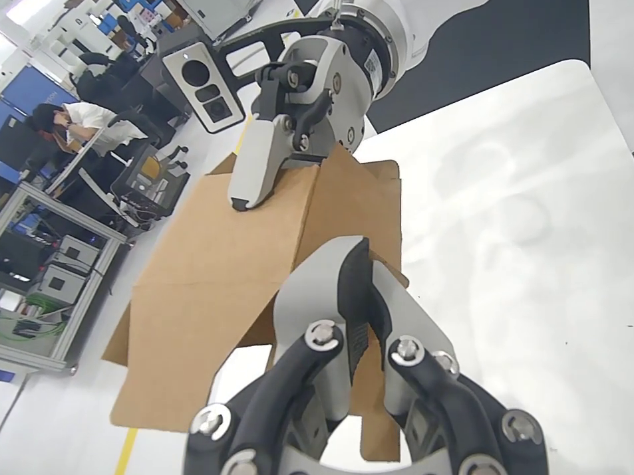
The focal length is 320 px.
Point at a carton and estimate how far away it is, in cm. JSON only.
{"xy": [216, 259], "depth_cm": 15.2}
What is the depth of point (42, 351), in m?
2.15
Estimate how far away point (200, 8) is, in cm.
469.6
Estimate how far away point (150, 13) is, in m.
5.09
